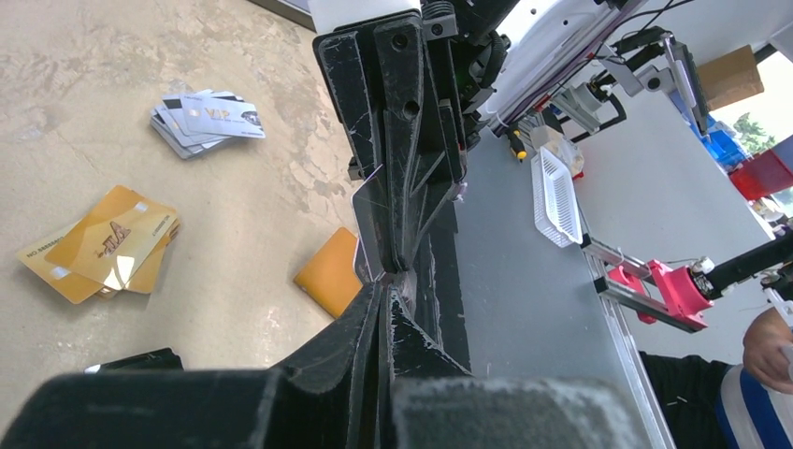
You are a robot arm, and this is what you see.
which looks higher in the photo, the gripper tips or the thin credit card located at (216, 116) The thin credit card located at (216, 116) is higher in the photo.
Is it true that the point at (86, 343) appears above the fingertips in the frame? No.
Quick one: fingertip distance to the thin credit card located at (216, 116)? The separation between the fingertips and the thin credit card located at (216, 116) measures 387 mm.
